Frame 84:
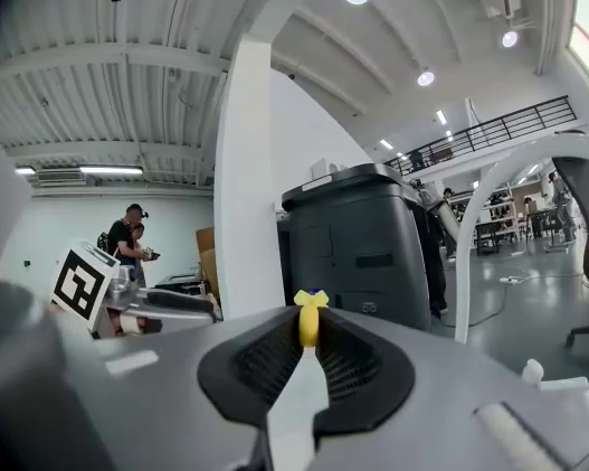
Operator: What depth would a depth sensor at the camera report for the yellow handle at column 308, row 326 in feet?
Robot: The yellow handle at column 308, row 326 has a depth from the camera of 0.3 feet.
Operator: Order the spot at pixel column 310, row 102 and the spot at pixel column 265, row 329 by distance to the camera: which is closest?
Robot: Between the spot at pixel column 310, row 102 and the spot at pixel column 265, row 329, the one more in the foreground is the spot at pixel column 265, row 329.
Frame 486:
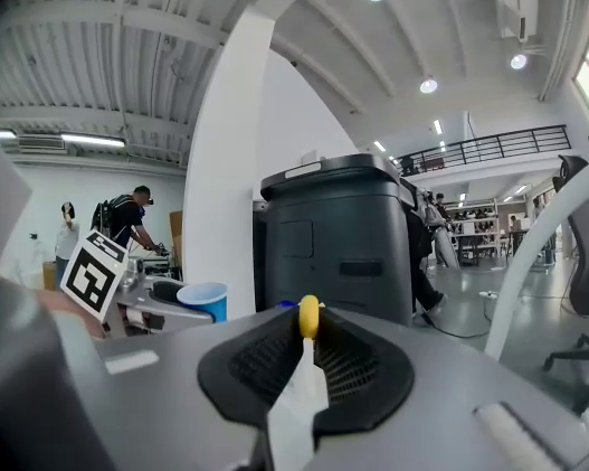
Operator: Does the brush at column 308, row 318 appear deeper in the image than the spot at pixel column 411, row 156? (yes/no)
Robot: No
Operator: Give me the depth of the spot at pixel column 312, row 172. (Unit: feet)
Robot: The spot at pixel column 312, row 172 appears at a camera distance of 1.5 feet.
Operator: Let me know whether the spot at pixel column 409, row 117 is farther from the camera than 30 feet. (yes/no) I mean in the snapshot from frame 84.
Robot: No
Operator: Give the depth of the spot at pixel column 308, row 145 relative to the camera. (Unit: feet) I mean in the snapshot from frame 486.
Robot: Relative to the camera, the spot at pixel column 308, row 145 sits at a depth of 6.8 feet.
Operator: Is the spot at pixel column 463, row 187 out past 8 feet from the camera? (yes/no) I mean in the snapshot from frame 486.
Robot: Yes
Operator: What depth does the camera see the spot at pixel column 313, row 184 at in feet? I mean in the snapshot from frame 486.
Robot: The spot at pixel column 313, row 184 has a depth from the camera of 1.7 feet.
